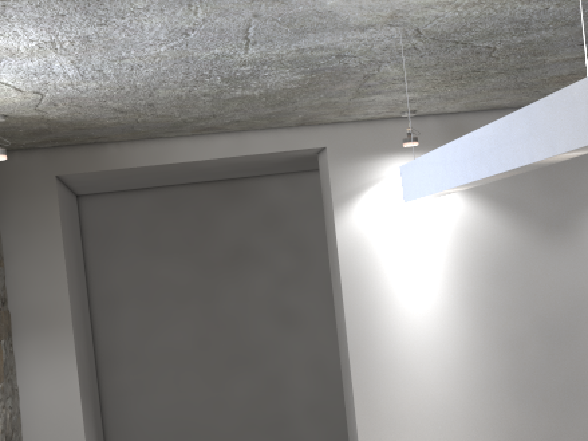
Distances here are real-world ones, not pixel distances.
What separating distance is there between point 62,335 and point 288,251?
6.14ft

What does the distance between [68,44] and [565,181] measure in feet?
10.8

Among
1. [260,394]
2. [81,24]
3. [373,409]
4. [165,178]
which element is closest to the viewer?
[81,24]

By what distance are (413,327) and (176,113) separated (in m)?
1.70

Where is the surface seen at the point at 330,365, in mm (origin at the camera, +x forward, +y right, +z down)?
(7181, 220, 878)

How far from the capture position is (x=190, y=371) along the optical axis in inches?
279

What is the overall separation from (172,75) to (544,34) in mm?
1248

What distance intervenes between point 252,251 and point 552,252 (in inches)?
77.7

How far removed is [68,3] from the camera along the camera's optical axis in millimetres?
2898

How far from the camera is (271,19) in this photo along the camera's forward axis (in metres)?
3.28

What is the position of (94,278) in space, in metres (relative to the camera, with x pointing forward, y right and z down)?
(7.06, -1.16, 0.34)

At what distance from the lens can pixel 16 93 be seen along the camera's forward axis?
4099mm

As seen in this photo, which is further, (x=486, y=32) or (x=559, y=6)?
(x=486, y=32)

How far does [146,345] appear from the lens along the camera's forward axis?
23.2ft

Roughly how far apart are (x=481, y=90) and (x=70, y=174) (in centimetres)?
200

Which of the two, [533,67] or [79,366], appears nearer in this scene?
[533,67]

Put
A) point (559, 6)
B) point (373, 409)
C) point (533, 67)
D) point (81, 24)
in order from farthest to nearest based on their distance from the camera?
point (373, 409) > point (533, 67) > point (559, 6) > point (81, 24)

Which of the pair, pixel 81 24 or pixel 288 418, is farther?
pixel 288 418

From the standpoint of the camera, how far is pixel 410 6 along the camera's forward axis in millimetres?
3274

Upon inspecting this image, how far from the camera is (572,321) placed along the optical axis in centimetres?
595

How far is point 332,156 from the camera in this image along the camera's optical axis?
5.86 m

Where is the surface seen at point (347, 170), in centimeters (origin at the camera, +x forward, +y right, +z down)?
(586, 27, -24)

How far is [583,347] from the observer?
595 cm
